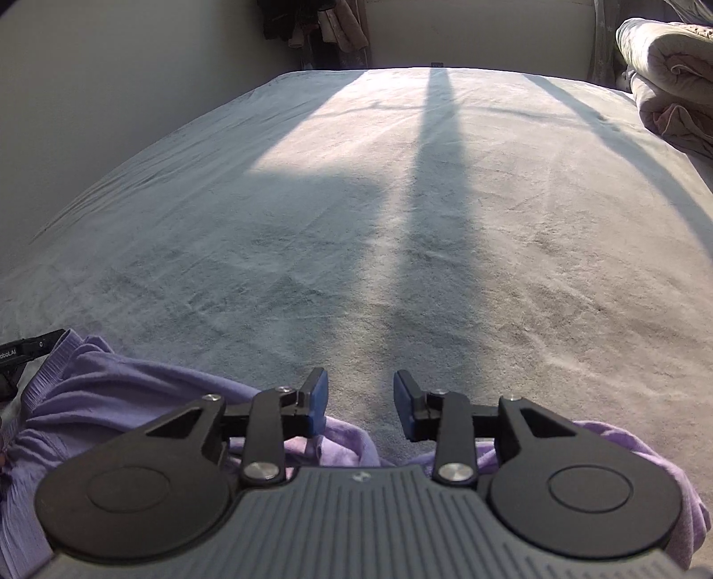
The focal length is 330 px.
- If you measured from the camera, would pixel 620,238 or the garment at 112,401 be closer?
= garment at 112,401
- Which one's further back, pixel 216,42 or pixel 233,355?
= pixel 216,42
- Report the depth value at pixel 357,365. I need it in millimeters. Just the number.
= 195
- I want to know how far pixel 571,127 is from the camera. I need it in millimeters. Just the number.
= 429
